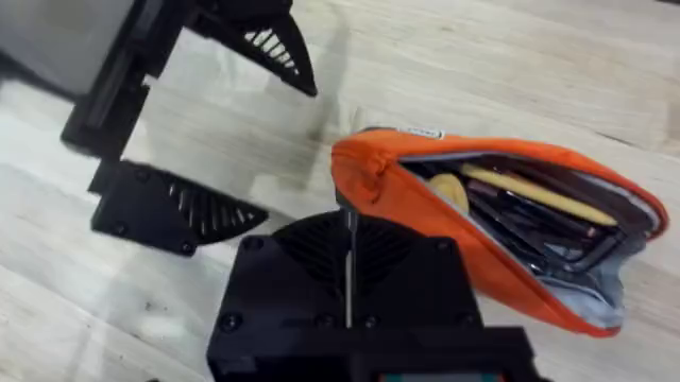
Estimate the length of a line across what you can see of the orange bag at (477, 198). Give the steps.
Real span ~ 21.4 cm
Opposite edges: (346, 138), (619, 264)
Span in the image = sqrt((619 - 346)**2 + (264 - 138)**2) = 301 px
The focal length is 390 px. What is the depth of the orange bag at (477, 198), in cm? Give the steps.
Depth = focal length * real span / span in the image = 390 * 21.4 / 301 = 27.7 cm
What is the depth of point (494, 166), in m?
0.294
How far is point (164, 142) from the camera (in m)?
0.388
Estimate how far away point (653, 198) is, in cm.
22.9
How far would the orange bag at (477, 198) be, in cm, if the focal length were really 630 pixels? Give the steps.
Depth = focal length * real span / span in the image = 630 * 21.4 / 301 = 44.8 cm
